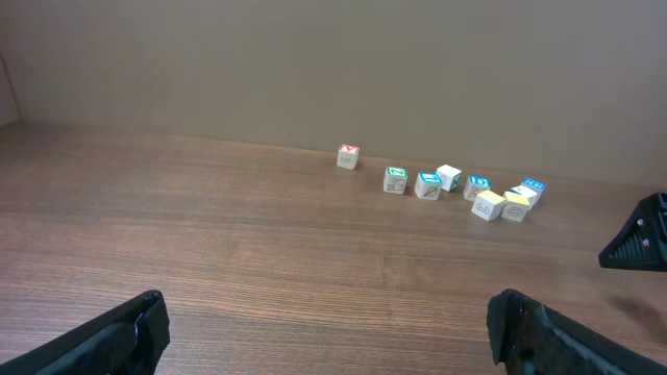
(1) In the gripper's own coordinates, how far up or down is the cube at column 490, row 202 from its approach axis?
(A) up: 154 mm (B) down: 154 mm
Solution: B
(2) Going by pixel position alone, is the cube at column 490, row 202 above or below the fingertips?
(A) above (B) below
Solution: A
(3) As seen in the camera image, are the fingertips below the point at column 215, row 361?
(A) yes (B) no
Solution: B
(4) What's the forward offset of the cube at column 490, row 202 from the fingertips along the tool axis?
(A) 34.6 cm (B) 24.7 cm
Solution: A
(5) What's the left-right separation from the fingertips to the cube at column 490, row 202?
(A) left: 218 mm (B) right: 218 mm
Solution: B
